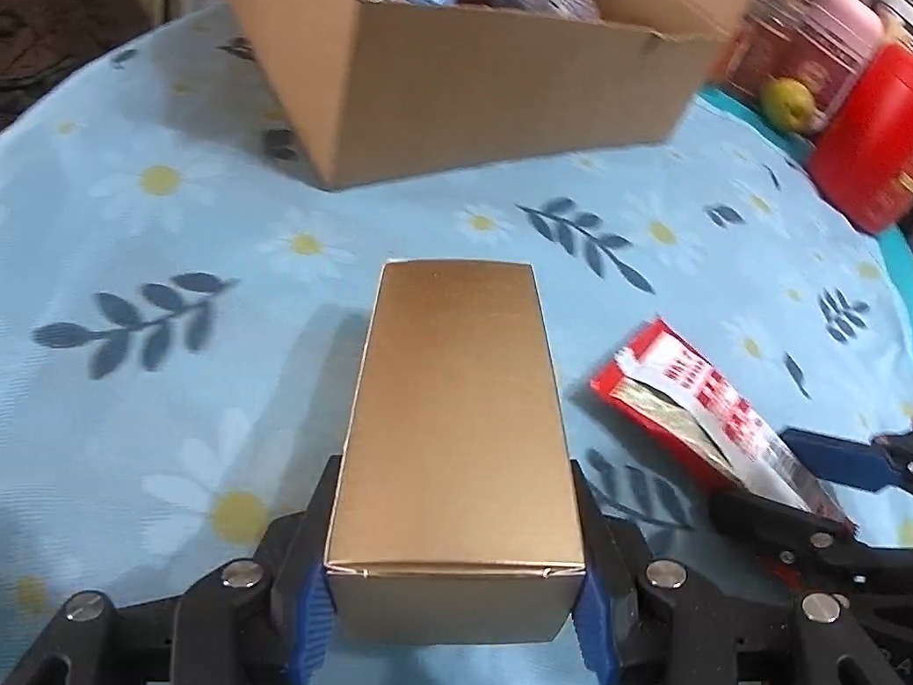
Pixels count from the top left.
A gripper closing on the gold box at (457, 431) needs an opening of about 1.7 inches.
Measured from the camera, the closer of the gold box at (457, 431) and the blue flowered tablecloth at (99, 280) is the gold box.
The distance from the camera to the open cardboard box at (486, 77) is 7.8 inches.
